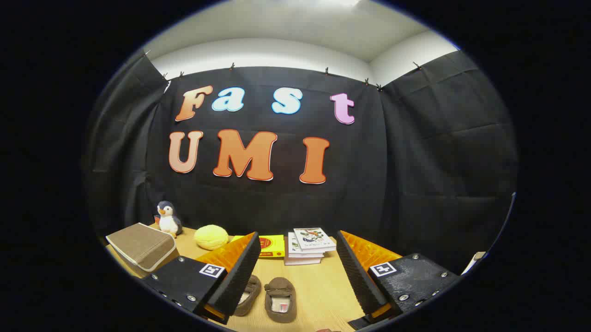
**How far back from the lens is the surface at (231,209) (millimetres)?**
About 802 mm.

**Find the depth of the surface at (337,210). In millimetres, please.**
About 908 mm.

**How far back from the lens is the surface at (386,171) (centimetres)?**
About 95.3 cm.

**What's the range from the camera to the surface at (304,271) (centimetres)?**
About 45.4 cm.

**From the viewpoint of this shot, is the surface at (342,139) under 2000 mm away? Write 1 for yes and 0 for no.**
1

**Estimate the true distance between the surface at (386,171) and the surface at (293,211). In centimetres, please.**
About 71.1 cm.

